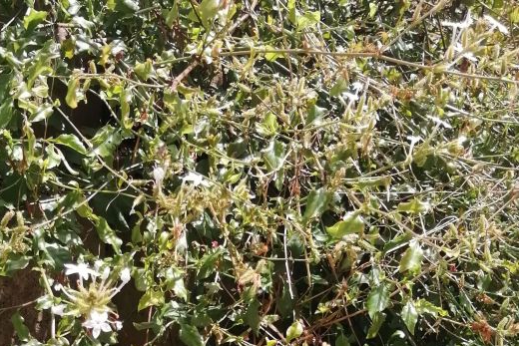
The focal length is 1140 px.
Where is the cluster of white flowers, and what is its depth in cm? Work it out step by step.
Position in the image: (93, 295)
Endpoints: (94, 263), (95, 337)
Apparent size = sqrt((95 - 94)^2 + (337 - 263)^2) = 74 px
Real size: about 4.7 cm
Distance = focal length * real size / apparent size = 1140 * 4.7 / 74 = 72.4 cm
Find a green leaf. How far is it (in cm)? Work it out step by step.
Position in the image: (376, 308)
Endpoints: (371, 338), (381, 284)
Apparent size = sqrt((381 - 371)^2 + (338 - 284)^2) = 55 px
Real size: about 4.2 cm
Distance = focal length * real size / apparent size = 1140 * 4.2 / 55 = 87.1 cm
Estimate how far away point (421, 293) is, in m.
0.998
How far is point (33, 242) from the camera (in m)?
0.805
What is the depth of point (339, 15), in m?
1.062
